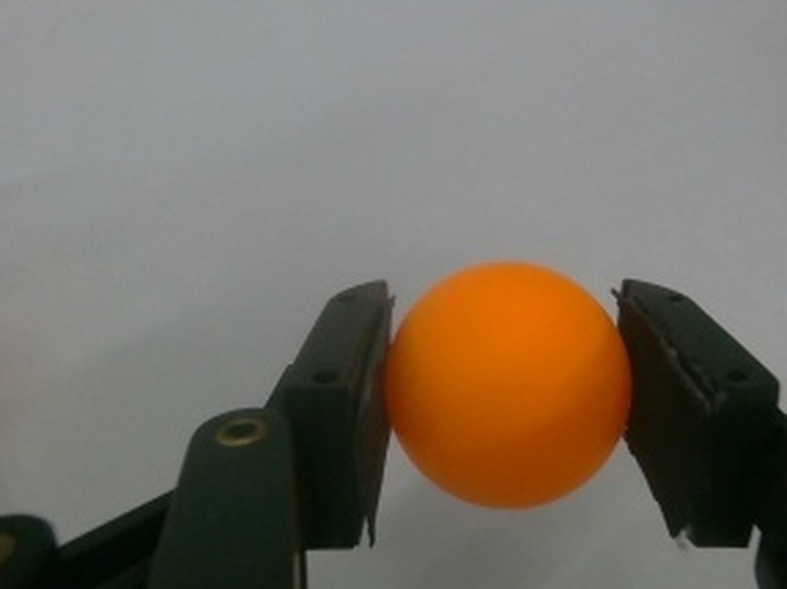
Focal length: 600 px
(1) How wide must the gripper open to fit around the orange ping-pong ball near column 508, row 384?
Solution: about 36 mm
